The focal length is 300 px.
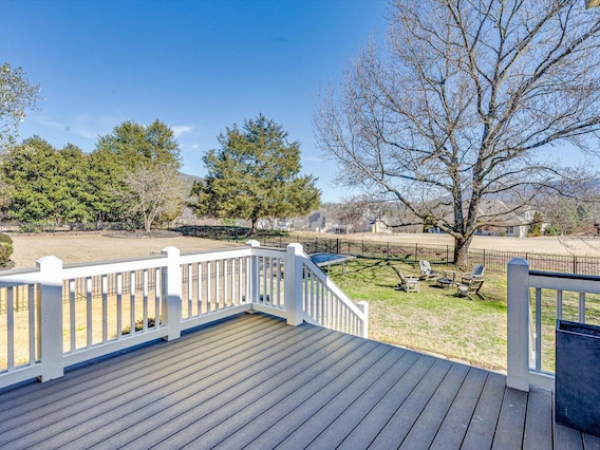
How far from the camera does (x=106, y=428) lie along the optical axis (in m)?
1.81

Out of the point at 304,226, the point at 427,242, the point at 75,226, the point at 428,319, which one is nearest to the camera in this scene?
the point at 428,319

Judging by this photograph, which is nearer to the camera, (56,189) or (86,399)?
(86,399)

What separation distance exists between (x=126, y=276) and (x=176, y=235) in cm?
1721

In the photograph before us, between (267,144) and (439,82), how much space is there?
16766mm

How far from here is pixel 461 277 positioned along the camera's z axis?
1013 cm

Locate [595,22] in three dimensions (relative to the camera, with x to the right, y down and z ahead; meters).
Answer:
(7.79, -5.34, 7.78)

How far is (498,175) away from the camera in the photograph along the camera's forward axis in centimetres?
940

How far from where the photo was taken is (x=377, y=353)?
2.94 m

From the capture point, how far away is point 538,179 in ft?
30.2

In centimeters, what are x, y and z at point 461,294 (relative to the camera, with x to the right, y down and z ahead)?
(478, 205, 875)

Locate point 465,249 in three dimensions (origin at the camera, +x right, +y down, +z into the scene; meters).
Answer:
(6.49, 0.97, 11.59)

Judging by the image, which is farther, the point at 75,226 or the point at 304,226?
the point at 304,226

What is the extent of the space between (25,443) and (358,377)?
2.17m

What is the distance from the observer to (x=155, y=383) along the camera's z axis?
2330 millimetres

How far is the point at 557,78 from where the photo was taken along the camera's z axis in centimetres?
851

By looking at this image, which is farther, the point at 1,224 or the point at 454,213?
the point at 1,224

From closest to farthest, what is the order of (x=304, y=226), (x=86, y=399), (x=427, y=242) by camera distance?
(x=86, y=399) < (x=427, y=242) < (x=304, y=226)

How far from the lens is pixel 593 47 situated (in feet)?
26.2

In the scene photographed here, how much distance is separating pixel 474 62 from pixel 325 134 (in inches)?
203

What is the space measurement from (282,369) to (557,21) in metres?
11.7

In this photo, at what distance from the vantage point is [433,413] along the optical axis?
198 cm

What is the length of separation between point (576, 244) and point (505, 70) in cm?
609
